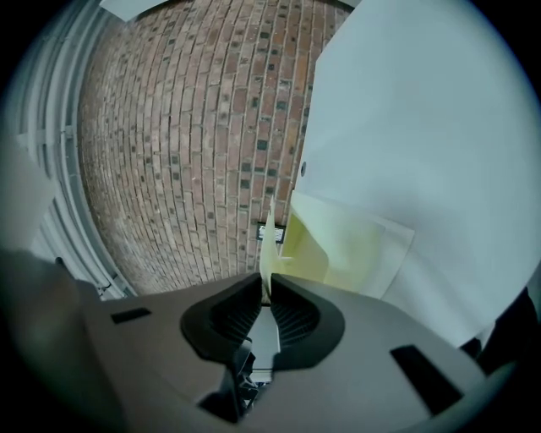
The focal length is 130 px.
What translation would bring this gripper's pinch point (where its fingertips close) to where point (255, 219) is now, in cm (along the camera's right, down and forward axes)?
(-5.9, -2.1, 55.5)

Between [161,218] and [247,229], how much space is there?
0.533 m

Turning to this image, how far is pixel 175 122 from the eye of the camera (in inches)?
17.11

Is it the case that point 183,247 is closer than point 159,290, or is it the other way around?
point 183,247

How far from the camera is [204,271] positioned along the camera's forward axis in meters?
0.838

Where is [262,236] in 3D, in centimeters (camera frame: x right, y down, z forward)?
(-3.3, 12.6, 69.0)

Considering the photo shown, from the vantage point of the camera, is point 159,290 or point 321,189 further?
point 159,290

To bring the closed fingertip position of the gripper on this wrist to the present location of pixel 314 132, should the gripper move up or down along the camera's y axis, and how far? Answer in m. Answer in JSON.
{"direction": "up", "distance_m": 0.333}

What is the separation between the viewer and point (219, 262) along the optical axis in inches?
31.44

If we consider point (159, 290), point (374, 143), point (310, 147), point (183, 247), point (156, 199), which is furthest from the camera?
point (159, 290)

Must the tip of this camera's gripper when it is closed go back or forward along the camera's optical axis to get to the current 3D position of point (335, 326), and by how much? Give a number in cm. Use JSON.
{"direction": "back", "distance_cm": 6.6}

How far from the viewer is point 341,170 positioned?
9.24 inches

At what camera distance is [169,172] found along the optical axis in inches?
20.99

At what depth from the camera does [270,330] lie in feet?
2.528

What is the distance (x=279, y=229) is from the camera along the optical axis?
2.150 ft

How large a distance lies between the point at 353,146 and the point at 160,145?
76.9cm

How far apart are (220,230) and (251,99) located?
0.653 m

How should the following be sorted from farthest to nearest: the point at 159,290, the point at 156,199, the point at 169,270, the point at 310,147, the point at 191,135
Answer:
the point at 159,290
the point at 169,270
the point at 156,199
the point at 191,135
the point at 310,147

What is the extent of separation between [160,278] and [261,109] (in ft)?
4.963

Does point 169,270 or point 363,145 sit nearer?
point 363,145

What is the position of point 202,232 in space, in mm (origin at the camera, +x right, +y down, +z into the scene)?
(-381, 109, 690)

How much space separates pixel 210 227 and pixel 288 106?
2.297 feet

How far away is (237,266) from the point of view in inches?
32.18

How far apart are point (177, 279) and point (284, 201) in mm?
1102

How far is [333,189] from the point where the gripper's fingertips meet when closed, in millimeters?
243

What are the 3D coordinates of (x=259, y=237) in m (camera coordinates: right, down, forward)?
(-0.052, 0.132, 0.698)

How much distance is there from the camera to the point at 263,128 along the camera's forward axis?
1.564 feet
